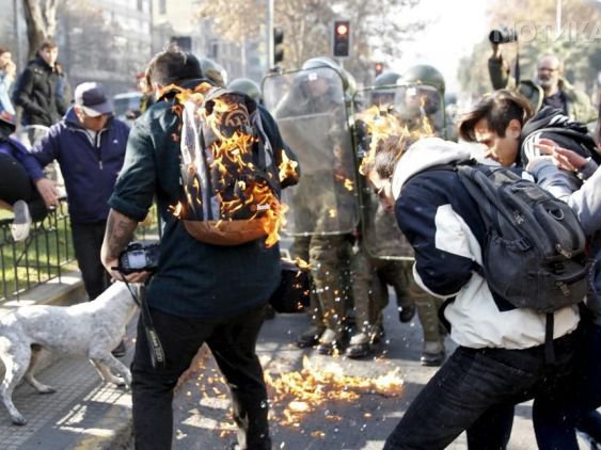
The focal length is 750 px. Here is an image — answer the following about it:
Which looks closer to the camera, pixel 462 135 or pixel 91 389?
pixel 462 135

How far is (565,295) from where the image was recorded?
2.56 meters

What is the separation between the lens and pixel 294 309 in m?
3.54

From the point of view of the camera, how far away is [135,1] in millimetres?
55246

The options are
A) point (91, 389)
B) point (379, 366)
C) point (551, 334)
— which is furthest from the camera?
point (379, 366)

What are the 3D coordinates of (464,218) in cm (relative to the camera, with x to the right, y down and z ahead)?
(57, -2, 261)

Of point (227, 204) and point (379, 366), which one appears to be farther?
point (379, 366)

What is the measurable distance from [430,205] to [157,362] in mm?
1388

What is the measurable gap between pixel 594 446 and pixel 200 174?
2.23 m

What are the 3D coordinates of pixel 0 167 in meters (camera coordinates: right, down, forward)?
(-1.87, -0.36, 4.66)

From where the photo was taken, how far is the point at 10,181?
4.70m

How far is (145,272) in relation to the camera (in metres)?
3.22

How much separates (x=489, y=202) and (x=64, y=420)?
2829 mm

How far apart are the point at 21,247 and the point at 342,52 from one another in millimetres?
10606

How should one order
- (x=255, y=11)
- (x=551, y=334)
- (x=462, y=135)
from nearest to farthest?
(x=551, y=334) → (x=462, y=135) → (x=255, y=11)

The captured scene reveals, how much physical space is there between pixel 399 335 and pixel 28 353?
10.7 feet

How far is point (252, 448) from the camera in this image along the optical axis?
3.69 m

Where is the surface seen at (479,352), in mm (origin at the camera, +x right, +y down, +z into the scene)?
(643, 457, 2700)

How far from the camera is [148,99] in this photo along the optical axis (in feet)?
21.8

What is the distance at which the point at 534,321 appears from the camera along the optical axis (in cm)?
261

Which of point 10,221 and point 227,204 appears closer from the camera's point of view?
point 227,204

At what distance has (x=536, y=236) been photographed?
2.49m

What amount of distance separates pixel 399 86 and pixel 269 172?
9.45ft
